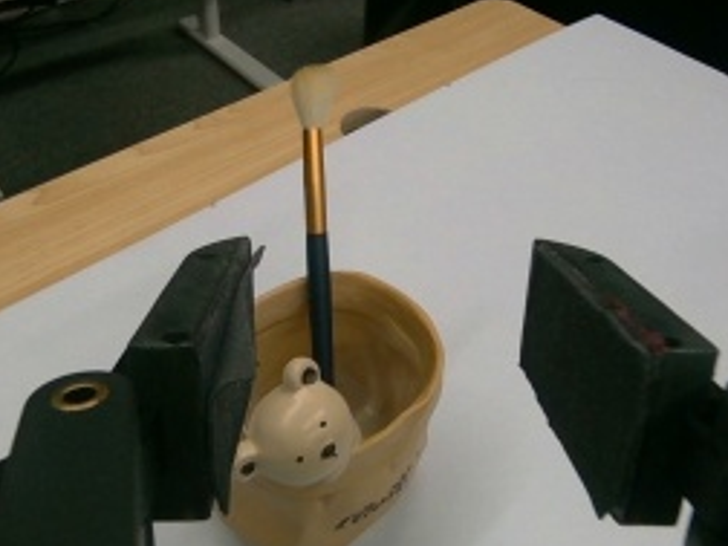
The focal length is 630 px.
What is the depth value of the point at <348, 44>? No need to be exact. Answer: Roughly 180 centimeters.
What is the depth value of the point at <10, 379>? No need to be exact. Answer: Roughly 27 centimeters.
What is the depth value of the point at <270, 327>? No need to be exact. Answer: Roughly 23 centimeters.
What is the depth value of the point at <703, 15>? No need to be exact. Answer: Roughly 80 centimeters.
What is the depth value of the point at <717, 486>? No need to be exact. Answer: Roughly 7 centimeters.
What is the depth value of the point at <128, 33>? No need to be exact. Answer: Roughly 175 centimeters.
